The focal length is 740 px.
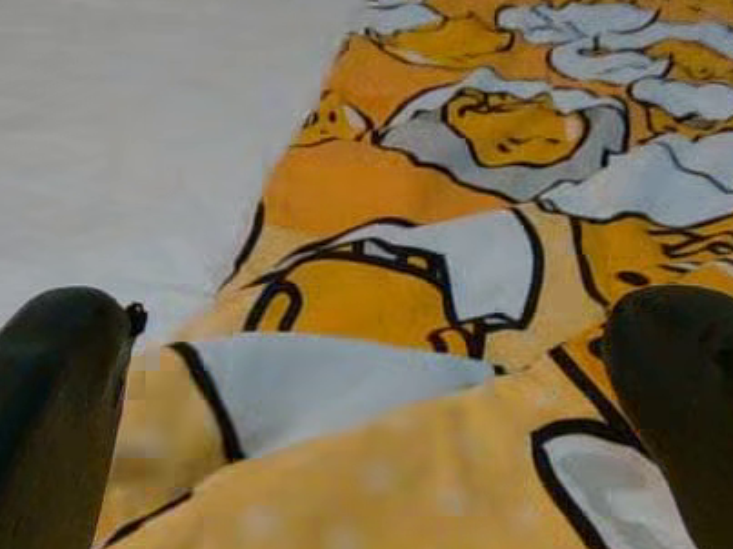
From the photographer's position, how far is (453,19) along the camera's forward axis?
2.504ft

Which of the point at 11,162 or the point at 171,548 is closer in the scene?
the point at 171,548

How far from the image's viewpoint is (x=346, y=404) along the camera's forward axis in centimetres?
26.8

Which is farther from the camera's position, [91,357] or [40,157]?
[40,157]

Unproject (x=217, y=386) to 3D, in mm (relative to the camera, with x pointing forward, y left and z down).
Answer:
(236, 48, 36)

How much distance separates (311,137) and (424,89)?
12.4 cm

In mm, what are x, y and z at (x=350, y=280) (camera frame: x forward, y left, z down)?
(344, 8, 3)

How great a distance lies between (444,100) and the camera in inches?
23.06

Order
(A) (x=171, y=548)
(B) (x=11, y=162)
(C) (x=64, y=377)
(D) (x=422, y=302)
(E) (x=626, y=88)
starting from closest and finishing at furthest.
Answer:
(C) (x=64, y=377)
(A) (x=171, y=548)
(D) (x=422, y=302)
(B) (x=11, y=162)
(E) (x=626, y=88)

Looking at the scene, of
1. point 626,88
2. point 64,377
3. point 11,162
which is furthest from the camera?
point 626,88

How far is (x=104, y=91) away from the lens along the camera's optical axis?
0.627 metres

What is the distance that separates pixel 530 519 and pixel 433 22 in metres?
0.614

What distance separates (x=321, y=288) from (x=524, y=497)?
0.132 meters

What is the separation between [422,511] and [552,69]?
50.2cm

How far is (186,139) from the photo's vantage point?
0.551 m

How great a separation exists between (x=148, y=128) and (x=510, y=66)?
12.43 inches

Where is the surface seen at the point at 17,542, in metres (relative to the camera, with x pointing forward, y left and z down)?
(0.065, 0.031, 0.024)

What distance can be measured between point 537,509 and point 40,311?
0.199m

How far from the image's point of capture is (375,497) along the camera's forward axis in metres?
0.233

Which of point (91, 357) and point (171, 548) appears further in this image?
point (171, 548)

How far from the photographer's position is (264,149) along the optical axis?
0.536 metres

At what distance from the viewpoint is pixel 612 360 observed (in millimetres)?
106

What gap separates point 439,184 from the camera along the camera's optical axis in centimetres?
46.1
